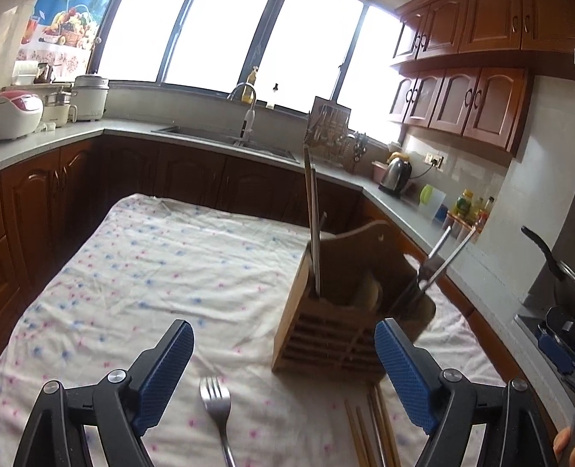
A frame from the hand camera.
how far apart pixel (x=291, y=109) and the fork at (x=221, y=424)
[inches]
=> 78.3
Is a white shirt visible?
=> no
